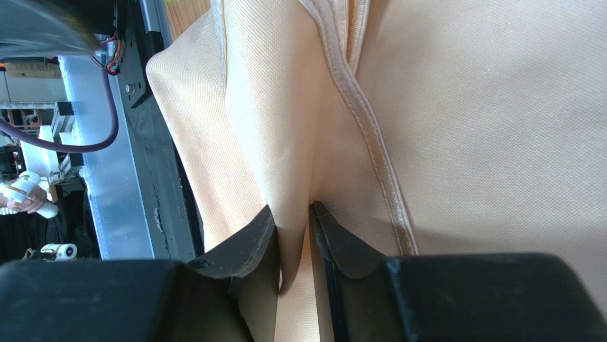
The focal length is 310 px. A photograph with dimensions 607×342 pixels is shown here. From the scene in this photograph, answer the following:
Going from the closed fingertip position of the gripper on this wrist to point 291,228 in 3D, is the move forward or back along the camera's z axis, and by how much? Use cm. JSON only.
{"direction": "back", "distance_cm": 2.2}

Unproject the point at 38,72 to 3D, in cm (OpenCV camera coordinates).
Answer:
(-273.0, -101.9, 316.6)

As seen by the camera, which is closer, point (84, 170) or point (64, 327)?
point (64, 327)

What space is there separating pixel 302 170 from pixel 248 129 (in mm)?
28

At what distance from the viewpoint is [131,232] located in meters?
0.44

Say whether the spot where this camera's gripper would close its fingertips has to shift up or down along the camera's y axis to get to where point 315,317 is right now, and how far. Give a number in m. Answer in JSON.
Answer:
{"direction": "down", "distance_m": 0.062}

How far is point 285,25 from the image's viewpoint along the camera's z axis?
0.364 ft

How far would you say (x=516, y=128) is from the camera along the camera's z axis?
0.283ft

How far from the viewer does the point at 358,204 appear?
0.13 metres

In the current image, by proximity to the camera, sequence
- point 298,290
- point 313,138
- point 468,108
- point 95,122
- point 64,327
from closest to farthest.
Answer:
1. point 64,327
2. point 468,108
3. point 313,138
4. point 298,290
5. point 95,122

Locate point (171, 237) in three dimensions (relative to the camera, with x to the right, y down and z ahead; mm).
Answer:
(-132, 70, 316)

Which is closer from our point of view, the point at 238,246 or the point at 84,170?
the point at 238,246

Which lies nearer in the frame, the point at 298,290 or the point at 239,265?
the point at 239,265

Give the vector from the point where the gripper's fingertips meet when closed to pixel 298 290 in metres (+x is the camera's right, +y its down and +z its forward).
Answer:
(0.000, 0.049, 0.017)

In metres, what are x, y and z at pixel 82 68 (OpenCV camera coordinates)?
(-0.384, -0.180, 0.535)

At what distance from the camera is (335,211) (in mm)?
138

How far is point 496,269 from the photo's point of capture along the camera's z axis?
33mm

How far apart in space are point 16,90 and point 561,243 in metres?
4.50

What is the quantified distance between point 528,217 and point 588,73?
0.131ft

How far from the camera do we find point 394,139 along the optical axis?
0.12 m

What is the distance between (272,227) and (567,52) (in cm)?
9.7

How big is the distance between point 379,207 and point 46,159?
0.96m

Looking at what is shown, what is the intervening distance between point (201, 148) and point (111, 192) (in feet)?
1.28

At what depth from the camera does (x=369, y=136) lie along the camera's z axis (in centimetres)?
12.2

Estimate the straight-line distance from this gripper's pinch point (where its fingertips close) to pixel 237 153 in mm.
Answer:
59

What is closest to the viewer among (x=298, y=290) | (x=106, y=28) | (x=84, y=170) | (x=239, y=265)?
(x=239, y=265)

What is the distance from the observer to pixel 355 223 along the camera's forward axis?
0.13 m
